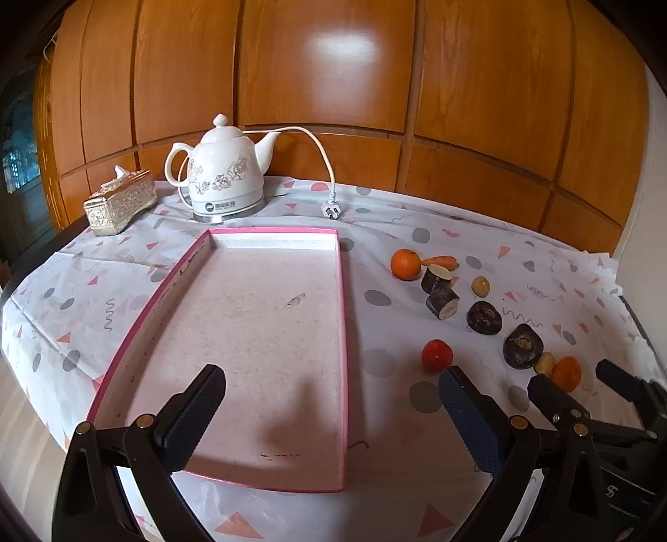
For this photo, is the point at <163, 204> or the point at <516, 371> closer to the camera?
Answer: the point at <516, 371>
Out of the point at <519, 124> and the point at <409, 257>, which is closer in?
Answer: the point at <409, 257>
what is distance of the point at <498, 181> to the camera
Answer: approx. 17.6 inches
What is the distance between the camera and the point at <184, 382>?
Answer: approx. 7.0 inches
